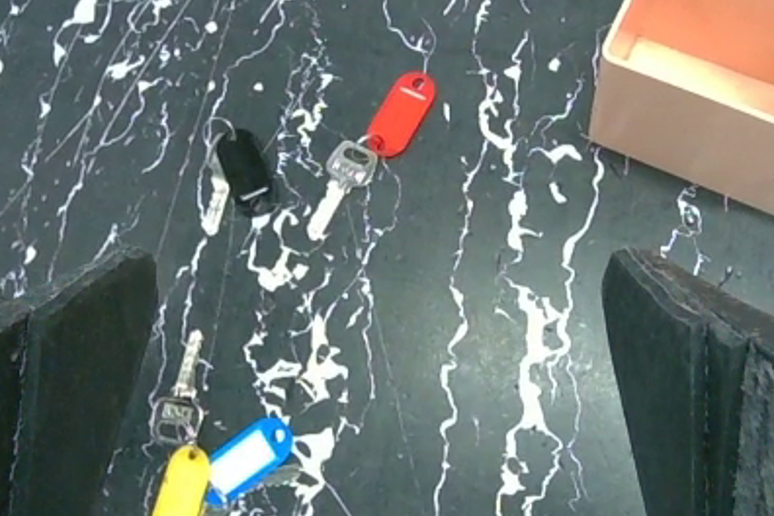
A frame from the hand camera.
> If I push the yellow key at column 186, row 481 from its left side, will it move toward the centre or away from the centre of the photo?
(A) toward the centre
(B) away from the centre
A
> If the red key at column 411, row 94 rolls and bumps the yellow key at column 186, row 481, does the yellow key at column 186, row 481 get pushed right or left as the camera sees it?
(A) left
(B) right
A
